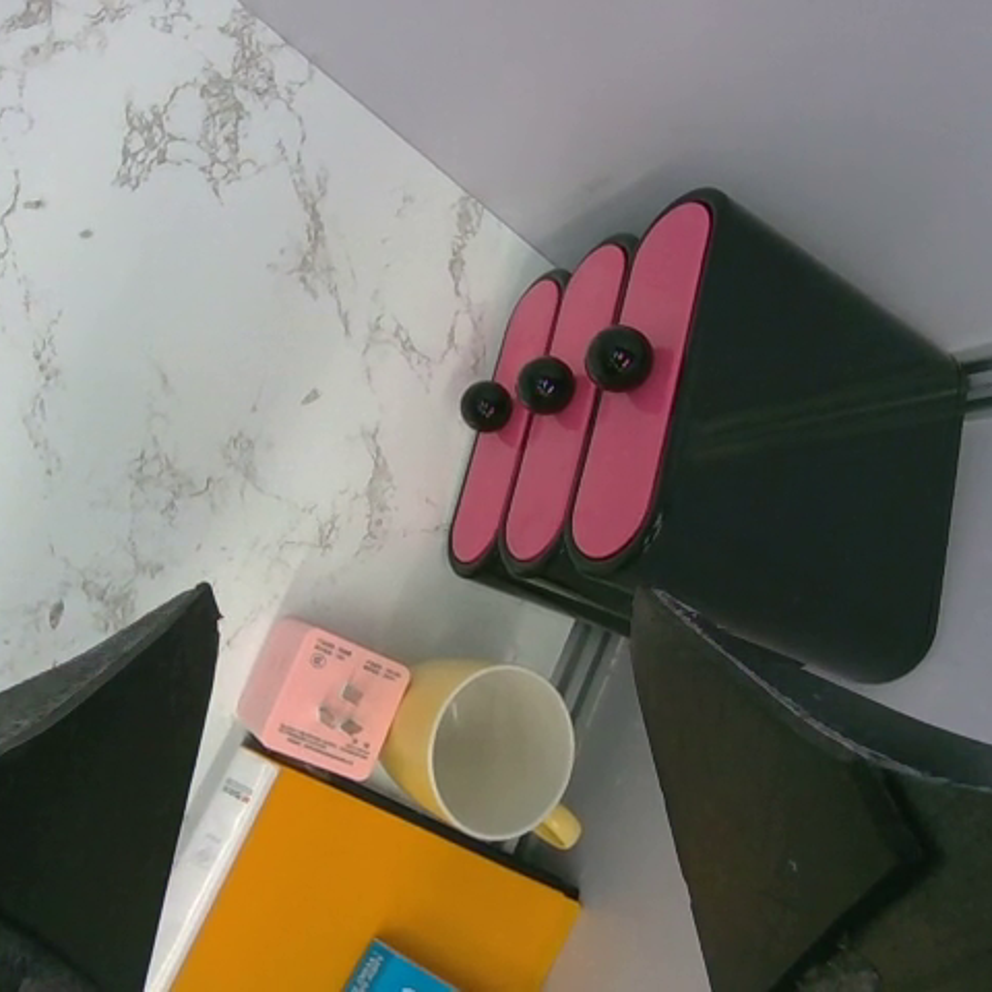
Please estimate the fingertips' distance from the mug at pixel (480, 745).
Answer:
~29.9 centimetres
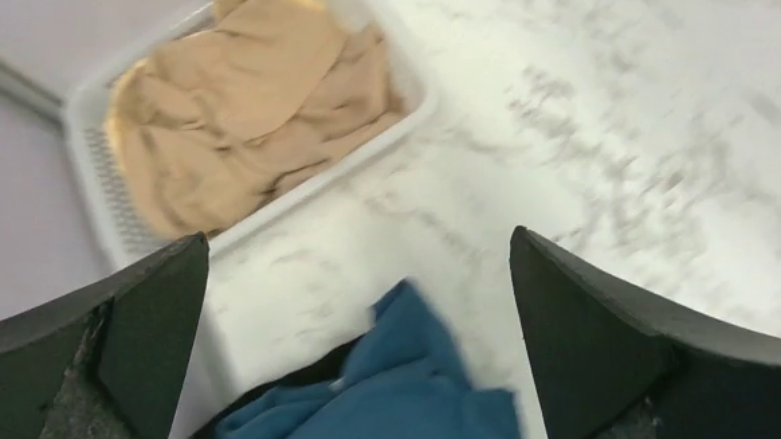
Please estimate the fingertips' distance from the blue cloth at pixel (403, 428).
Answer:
~30.6 centimetres
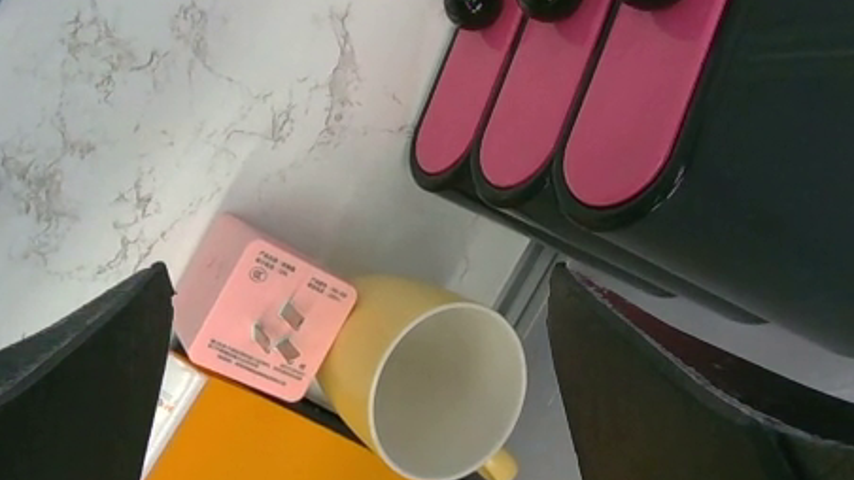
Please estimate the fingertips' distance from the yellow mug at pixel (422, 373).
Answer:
~22.9 centimetres
